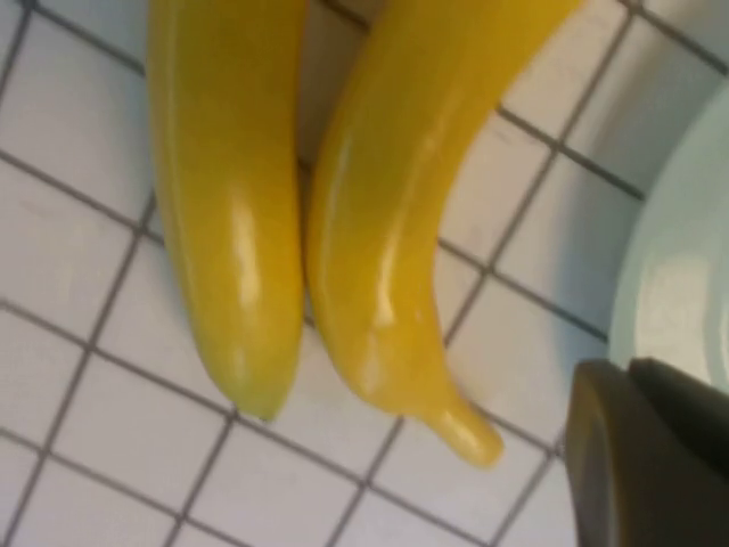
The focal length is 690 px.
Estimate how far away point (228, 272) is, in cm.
17.9
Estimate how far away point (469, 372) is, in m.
0.232
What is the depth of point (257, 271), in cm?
18.2
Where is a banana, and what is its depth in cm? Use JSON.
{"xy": [221, 56], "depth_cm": 16.1}
